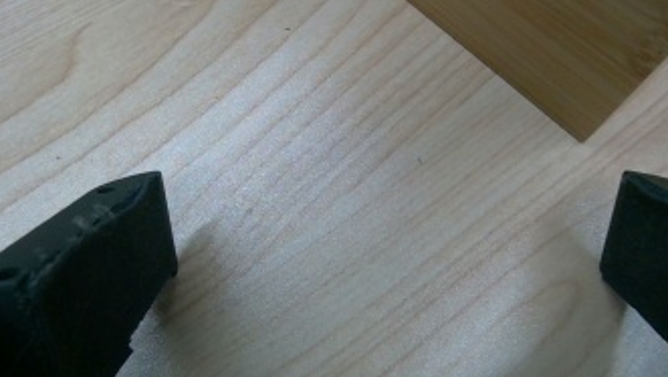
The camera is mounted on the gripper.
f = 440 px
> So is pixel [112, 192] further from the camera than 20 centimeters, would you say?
no
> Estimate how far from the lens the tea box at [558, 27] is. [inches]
3.5 inches
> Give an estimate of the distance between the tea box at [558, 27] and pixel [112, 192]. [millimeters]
92 millimeters
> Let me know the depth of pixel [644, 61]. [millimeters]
79 millimeters
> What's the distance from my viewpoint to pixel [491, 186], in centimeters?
10.1 centimeters
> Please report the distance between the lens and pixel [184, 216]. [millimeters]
101 millimeters
